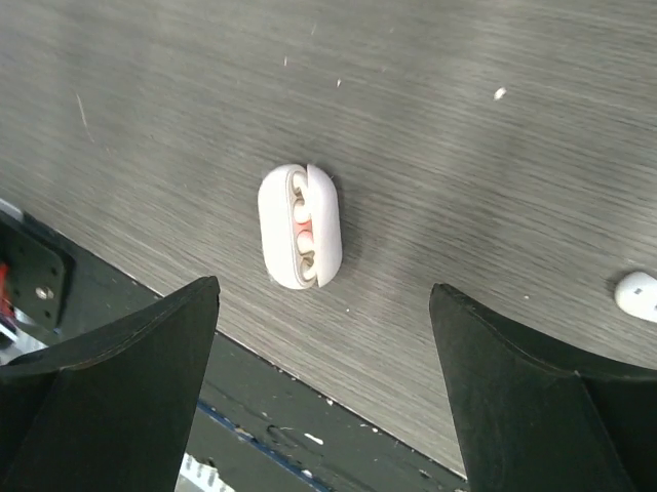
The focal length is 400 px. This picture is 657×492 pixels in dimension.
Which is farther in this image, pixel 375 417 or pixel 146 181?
pixel 146 181

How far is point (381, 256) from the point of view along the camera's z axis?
217 millimetres

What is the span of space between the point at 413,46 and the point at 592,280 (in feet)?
0.452

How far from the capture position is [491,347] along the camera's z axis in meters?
0.095

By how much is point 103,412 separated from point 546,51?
205 mm

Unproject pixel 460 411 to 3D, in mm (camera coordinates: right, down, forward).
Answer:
(38, 49, 117)

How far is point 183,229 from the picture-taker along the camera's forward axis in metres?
0.267

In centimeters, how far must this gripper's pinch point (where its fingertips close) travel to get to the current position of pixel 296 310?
9.7

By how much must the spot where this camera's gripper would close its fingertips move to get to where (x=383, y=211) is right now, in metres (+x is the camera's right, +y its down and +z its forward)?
(0.031, -0.036, 0.063)

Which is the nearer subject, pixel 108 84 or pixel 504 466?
pixel 504 466

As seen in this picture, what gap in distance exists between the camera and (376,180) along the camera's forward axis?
212 millimetres

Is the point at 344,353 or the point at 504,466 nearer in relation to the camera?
the point at 504,466

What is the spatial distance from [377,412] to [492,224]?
0.125 m

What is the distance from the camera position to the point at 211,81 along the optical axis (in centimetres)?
24.1

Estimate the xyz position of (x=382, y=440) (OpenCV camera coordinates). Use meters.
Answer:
(0.031, 0.114, 0.233)

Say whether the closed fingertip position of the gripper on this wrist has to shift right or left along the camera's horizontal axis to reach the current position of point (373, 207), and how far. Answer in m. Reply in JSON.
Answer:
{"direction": "right", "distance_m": 0.026}

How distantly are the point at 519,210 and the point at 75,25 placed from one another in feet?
1.024

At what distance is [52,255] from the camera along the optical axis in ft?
1.019

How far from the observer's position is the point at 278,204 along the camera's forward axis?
20.7 cm

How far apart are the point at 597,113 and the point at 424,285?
0.109 meters

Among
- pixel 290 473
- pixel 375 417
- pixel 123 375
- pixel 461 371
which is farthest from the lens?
pixel 290 473

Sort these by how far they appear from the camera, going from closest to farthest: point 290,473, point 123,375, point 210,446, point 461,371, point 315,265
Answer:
point 123,375, point 461,371, point 315,265, point 290,473, point 210,446

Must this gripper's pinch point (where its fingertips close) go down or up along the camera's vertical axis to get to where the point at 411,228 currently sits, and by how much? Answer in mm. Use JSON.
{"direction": "up", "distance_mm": 27}

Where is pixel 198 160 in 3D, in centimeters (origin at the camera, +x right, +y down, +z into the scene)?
(-8.3, -5.4, 25.3)

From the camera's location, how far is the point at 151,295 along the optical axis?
0.943ft

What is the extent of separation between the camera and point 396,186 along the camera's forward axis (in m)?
0.208
